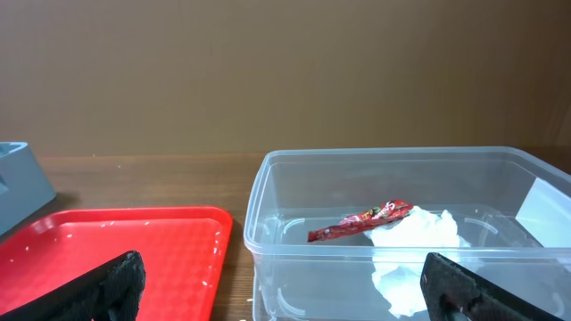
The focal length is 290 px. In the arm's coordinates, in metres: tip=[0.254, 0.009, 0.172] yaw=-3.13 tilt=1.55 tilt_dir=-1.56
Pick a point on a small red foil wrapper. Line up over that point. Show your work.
Small red foil wrapper: pixel (377, 217)
Going straight down, the gripper lands: below the image
Error right in the image ~ 0.113 m
Error up in the image ~ 0.228 m
Image right, in the arm's axes = (cos(yaw), sin(yaw)) = (cos(-3.13), sin(-3.13)) = (-1.000, -0.012)
Image up, in the arm's axes = (-sin(yaw), cos(yaw)) = (0.012, -1.000)
Move = error right * image right + error up * image up = 0.113 * (-1.000, -0.012) + 0.228 * (0.012, -1.000) = (-0.110, -0.229) m
Goal = tip + move = (0.254, 0.009) + (-0.110, -0.229) = (0.144, -0.220) m
Distance to move = sqrt((-0.110)**2 + (-0.229)**2) = 0.254 m
Lined up before moving (within 0.02 m)? 0.254 >= 0.02, so no
